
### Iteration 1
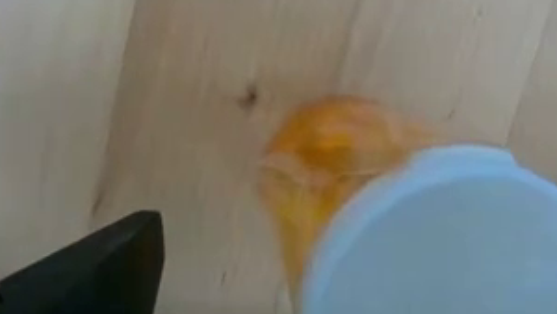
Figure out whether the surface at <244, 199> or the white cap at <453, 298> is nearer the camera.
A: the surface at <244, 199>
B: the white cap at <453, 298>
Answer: B
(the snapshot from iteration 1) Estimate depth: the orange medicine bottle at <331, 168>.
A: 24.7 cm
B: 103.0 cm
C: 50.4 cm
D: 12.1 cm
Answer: D
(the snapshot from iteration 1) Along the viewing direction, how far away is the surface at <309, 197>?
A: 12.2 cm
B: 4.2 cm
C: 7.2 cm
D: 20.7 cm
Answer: A

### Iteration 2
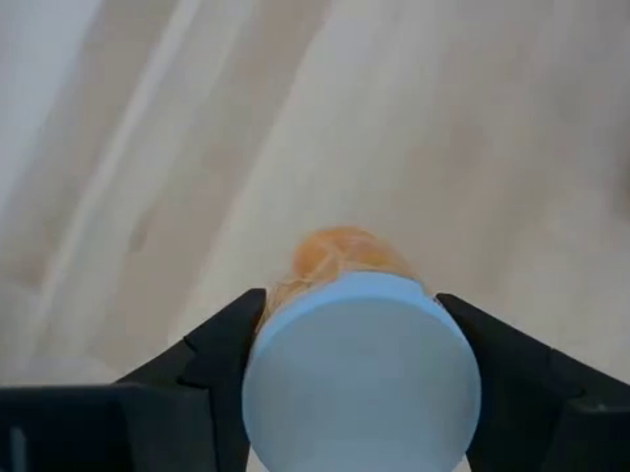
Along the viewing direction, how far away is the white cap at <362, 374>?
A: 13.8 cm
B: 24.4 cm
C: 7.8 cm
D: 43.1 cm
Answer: C
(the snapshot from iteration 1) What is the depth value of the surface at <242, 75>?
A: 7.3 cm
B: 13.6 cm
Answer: B

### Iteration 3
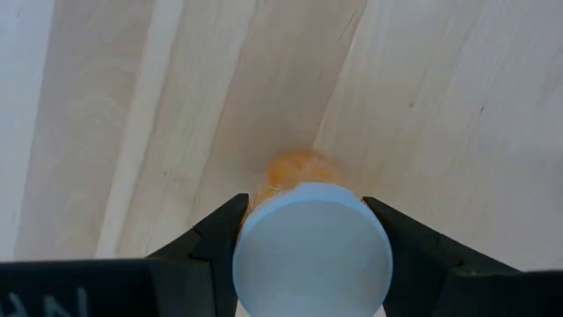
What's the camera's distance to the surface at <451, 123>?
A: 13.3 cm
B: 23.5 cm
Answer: A
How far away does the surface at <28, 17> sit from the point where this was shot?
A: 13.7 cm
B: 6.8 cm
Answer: A
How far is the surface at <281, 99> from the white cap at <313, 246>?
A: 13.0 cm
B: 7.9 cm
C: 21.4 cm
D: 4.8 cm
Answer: B

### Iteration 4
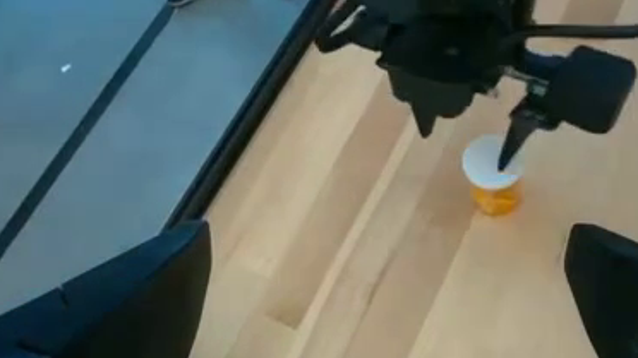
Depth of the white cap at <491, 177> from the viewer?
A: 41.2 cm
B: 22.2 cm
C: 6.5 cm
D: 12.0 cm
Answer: A
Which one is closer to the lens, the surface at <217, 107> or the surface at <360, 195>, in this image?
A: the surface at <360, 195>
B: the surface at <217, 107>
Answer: A
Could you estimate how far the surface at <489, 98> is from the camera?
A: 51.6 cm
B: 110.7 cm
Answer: A
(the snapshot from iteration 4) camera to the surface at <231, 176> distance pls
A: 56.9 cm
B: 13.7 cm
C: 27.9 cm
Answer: A

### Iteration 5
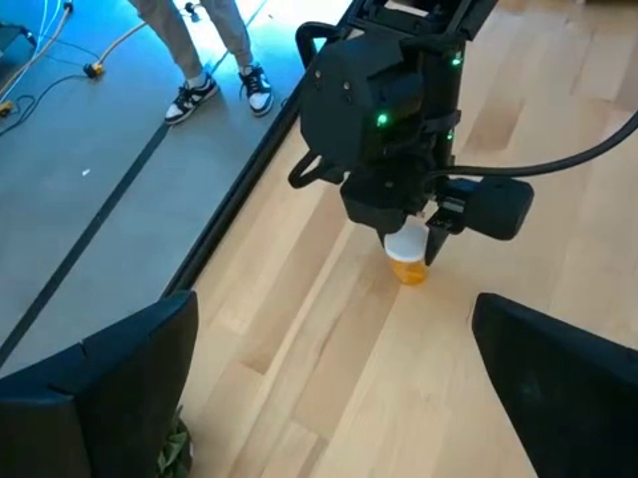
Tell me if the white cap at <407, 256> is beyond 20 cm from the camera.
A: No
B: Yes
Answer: B
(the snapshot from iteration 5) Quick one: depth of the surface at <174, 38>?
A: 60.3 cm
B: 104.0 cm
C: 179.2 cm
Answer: C
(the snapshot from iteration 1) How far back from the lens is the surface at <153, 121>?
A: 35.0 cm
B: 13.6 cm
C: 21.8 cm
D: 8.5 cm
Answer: B
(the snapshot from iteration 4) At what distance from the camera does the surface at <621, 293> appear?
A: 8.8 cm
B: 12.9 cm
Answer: A
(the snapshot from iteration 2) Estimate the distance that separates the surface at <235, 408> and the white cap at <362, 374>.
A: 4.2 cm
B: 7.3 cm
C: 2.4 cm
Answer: C
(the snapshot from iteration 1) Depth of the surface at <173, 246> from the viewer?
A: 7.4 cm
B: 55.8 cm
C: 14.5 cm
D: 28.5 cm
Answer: C
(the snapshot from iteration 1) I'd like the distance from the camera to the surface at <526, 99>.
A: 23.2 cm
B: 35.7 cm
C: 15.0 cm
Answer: C
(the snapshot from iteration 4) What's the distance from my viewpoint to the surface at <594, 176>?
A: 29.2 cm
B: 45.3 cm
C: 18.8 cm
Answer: B
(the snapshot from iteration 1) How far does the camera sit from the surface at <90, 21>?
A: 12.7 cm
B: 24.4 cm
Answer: A
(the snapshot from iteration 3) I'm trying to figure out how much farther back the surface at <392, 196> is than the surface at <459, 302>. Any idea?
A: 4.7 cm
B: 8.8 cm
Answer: B
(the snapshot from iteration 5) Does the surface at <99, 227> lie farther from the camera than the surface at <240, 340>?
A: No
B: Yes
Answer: B
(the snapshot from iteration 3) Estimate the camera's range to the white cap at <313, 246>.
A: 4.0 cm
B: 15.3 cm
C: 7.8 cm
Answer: C
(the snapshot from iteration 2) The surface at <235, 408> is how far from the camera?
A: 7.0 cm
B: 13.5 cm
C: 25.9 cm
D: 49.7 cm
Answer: A
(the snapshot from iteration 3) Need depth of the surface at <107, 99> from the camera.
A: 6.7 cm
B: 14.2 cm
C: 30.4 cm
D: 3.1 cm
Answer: B
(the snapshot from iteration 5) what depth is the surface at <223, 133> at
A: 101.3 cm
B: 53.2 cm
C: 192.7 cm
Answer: C
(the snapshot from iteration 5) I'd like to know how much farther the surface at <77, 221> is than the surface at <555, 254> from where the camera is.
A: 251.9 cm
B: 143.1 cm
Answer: B
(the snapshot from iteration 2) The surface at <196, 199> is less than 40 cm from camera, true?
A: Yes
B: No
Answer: A
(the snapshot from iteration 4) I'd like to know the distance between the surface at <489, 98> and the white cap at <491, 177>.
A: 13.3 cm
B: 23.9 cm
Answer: A
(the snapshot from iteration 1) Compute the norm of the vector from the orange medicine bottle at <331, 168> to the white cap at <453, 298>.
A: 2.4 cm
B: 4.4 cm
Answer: B
